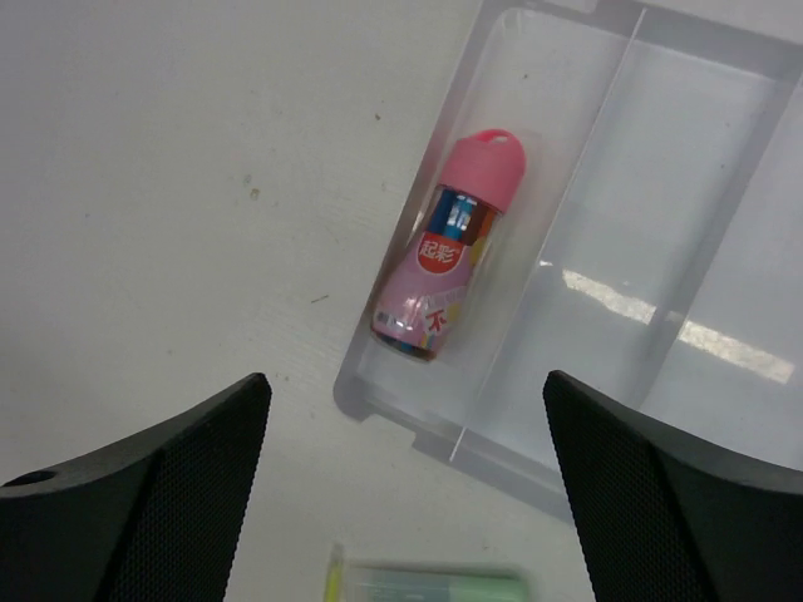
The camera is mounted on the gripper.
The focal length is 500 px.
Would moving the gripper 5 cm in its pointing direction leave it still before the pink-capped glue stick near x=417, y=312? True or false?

true

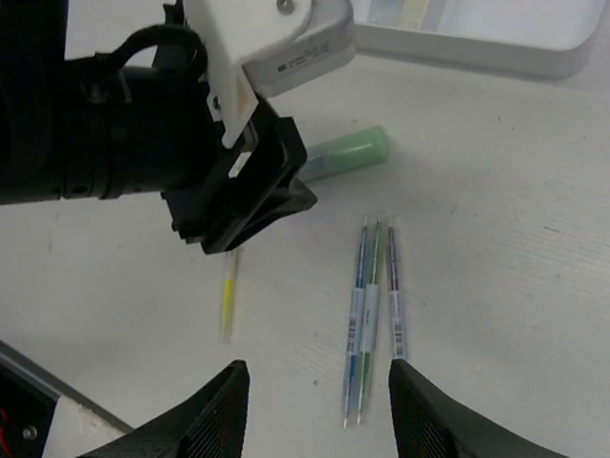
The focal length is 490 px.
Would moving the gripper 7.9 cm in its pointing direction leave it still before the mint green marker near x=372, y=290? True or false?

true

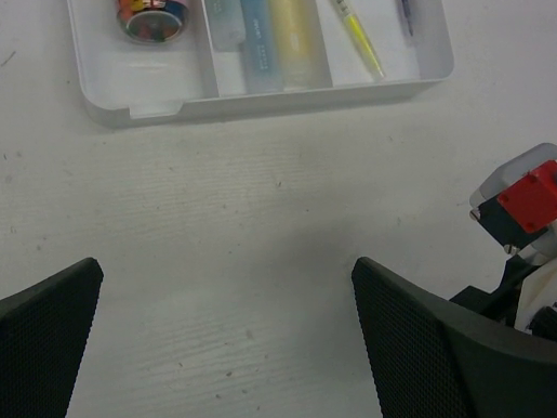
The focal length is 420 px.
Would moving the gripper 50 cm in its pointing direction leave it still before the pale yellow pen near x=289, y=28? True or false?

false

